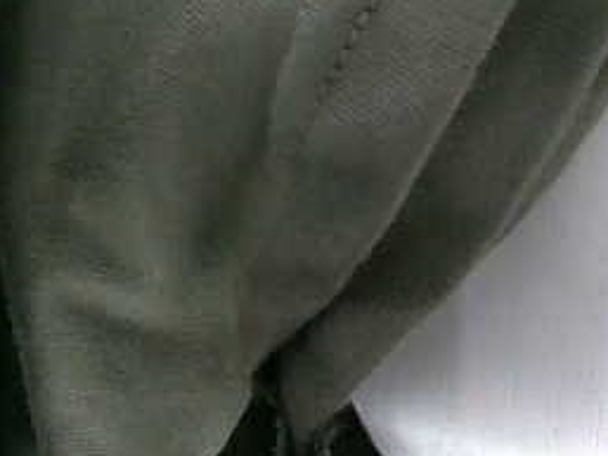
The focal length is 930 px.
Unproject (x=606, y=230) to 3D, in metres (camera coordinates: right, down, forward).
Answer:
(0.045, 0.000, 0.137)

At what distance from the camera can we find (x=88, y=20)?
0.491ft

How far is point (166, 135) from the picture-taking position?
0.148 m

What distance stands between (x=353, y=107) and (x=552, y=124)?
0.027m

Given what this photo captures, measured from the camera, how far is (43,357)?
0.548ft

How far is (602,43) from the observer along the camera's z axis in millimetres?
119

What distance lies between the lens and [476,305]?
15.0 cm

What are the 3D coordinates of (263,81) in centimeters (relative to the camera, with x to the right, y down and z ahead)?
(-0.6, -2.1, 13.7)

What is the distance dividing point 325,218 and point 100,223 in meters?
0.048

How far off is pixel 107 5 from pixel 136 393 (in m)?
0.065

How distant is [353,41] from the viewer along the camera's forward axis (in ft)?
0.399

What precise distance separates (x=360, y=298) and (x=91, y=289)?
51 millimetres

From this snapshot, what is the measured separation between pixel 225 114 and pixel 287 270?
2.5 cm

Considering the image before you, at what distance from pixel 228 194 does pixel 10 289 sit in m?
0.050

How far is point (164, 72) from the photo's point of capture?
0.476ft

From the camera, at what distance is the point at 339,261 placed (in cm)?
13.3

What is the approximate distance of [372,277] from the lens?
141 mm

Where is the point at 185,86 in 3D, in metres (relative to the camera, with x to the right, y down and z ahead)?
(-0.018, -0.021, 0.144)
